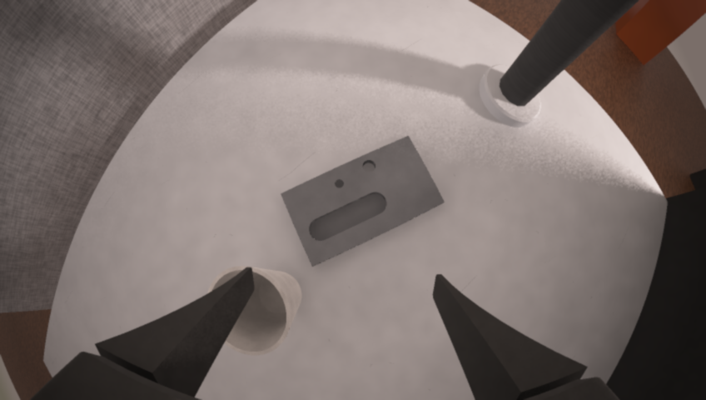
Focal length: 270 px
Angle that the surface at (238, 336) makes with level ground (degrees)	83 degrees
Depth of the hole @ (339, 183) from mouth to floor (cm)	0.4 centimeters
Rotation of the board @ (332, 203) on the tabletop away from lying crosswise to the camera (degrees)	25 degrees
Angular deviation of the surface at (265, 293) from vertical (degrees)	90 degrees
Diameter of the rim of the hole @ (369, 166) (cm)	1.3 centimeters
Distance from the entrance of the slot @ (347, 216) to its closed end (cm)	0.8 centimeters
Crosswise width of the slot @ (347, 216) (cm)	2.3 centimeters
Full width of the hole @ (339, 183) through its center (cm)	0.9 centimeters
